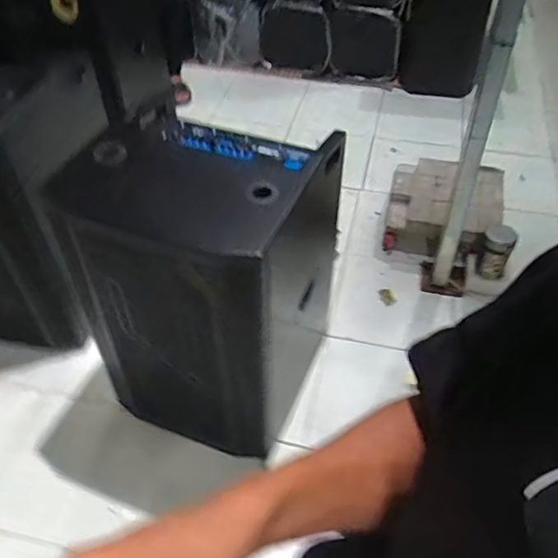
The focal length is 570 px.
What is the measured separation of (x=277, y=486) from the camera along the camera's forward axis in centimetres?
32.6

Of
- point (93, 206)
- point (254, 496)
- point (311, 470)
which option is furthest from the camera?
point (93, 206)

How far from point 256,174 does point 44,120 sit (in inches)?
31.61

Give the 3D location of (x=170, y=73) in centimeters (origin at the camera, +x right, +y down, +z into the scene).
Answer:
(-50.9, -96.5, 268.1)

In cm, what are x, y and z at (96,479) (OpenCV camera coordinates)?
(-48.0, 52.7, 150.0)

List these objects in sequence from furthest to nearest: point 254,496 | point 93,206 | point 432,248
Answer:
1. point 432,248
2. point 93,206
3. point 254,496

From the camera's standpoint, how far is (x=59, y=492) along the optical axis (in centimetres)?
147.6

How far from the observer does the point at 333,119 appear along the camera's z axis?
110.44 inches

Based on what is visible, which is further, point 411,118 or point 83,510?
point 411,118

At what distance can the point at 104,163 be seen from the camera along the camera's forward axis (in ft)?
3.672

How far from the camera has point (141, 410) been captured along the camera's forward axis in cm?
152.8

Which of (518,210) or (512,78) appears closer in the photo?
(518,210)

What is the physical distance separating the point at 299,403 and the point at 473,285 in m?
0.739

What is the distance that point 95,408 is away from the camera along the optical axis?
1.609m

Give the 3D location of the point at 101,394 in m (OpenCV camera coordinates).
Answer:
(-0.505, 0.329, 1.624)

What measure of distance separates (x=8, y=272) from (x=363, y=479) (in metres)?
1.380

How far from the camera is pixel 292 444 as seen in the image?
5.174 ft

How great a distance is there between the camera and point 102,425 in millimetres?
1580

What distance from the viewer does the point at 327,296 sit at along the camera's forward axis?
1918 millimetres

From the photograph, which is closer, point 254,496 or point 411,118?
point 254,496

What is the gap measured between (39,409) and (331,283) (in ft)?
3.283

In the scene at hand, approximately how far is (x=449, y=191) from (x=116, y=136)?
135.3 centimetres

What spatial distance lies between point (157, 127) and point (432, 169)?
1168 mm
